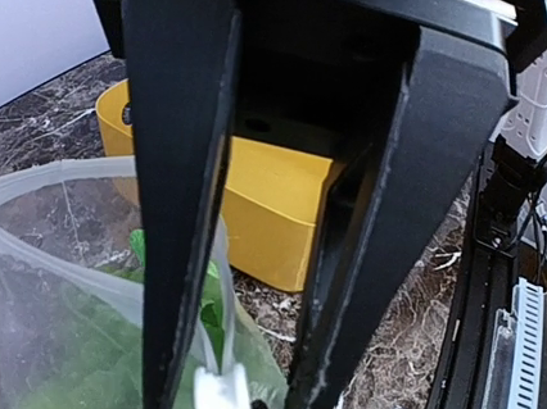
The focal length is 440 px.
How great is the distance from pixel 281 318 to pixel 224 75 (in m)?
0.379

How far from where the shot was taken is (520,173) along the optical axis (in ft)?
1.669

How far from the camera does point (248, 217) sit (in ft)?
1.230

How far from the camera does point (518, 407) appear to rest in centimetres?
37.4

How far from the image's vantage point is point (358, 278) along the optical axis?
0.230 feet

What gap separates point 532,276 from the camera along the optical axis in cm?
52.1

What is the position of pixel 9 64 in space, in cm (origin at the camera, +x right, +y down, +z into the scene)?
(-43.2, -23.0, 60.9)

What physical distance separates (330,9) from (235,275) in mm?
398

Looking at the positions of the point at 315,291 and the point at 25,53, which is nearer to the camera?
the point at 315,291

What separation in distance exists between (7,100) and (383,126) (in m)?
0.748

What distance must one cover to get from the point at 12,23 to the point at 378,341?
0.693 meters

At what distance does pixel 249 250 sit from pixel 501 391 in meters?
0.299

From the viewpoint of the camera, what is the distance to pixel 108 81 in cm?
69.8

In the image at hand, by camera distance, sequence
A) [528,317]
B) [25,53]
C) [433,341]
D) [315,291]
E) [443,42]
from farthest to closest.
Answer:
[25,53], [528,317], [433,341], [315,291], [443,42]

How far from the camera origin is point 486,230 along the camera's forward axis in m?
0.556

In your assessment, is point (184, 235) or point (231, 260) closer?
point (184, 235)

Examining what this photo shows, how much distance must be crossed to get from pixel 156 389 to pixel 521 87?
1.525ft

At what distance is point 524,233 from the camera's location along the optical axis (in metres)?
0.573

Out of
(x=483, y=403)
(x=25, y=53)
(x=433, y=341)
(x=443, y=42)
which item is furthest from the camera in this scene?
(x=25, y=53)

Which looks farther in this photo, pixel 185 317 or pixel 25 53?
pixel 25 53

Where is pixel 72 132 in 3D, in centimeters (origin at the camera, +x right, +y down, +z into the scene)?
(-28.7, -10.2, 58.0)

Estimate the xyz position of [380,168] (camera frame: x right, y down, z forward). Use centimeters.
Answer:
(1.7, -0.6, 6.9)

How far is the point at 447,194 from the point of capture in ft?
0.228
